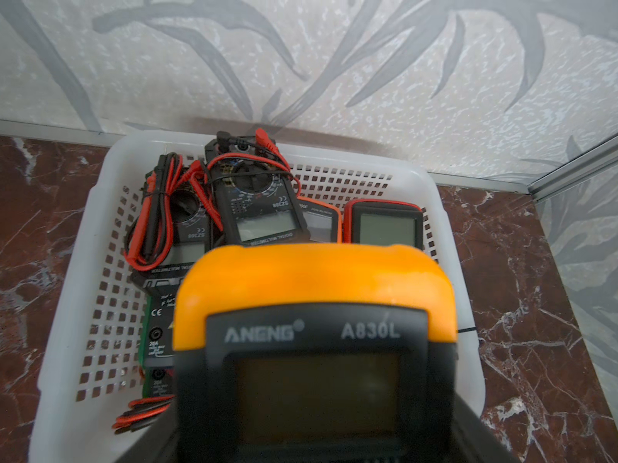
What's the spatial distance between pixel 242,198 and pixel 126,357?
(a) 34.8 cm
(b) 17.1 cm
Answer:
(b)
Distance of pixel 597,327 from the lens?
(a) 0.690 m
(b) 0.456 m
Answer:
(b)
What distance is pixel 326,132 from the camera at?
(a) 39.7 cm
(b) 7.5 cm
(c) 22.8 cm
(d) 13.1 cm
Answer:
(a)
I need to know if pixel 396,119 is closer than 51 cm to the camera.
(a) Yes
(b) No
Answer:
(a)
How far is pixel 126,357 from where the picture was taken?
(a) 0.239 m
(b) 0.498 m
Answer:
(a)
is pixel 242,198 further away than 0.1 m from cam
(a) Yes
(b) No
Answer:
(a)
